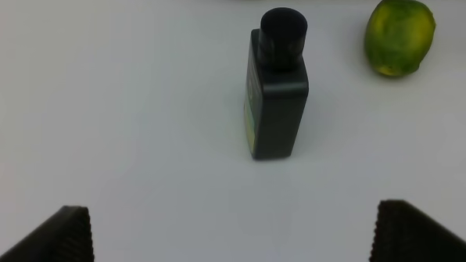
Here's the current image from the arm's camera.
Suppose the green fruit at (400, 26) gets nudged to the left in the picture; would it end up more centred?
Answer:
yes
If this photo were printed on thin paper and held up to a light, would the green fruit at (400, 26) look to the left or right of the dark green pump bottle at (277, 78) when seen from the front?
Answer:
right
